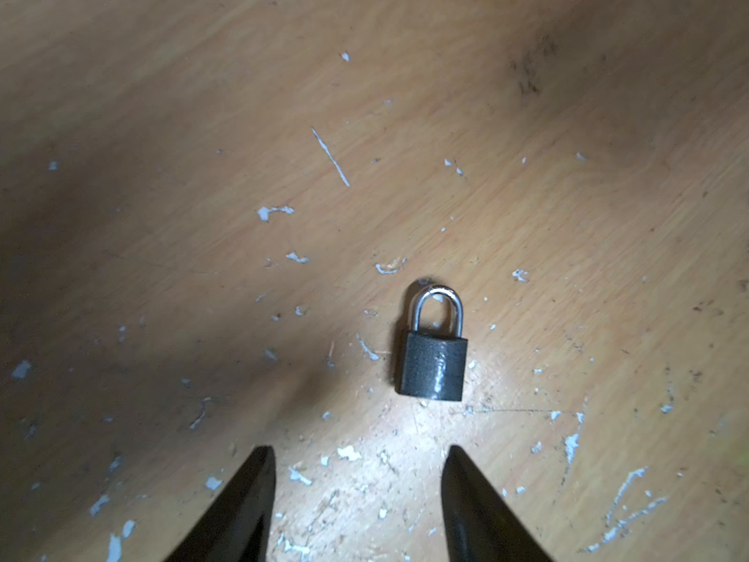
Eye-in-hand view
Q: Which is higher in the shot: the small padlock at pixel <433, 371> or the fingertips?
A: the small padlock at pixel <433, 371>
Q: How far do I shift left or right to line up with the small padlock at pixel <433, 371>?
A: 0.037 meters to the right
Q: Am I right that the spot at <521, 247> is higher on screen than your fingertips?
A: yes
